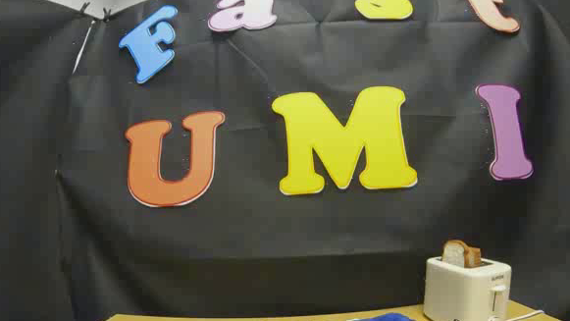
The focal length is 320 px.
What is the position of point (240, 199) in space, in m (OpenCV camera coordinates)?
(-0.102, 0.102, 0.706)

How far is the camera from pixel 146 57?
89.1 cm

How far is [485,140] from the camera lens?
2.164 ft

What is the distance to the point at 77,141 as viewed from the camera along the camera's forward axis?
78.8 centimetres

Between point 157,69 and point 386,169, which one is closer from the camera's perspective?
point 386,169

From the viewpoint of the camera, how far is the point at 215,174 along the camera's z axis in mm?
735

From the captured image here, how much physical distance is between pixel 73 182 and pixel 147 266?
1.178 ft

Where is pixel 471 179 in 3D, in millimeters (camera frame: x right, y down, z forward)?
(445, 25, 653)

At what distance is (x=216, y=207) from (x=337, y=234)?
29.0 cm

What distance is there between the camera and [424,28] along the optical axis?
0.762m

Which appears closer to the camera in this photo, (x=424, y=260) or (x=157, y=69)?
(x=424, y=260)

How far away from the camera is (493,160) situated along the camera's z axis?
0.646 metres

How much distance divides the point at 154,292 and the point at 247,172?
1.403 feet

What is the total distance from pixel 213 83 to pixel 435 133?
0.584 m

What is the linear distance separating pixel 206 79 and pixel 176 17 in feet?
1.142

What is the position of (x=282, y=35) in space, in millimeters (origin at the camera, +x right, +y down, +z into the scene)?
(-1, -404, 820)

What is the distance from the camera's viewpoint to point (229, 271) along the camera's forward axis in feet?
2.180

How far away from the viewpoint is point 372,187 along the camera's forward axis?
68.7 cm

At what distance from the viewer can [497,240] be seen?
2.038ft

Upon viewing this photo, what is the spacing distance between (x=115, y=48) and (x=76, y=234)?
71.9 centimetres
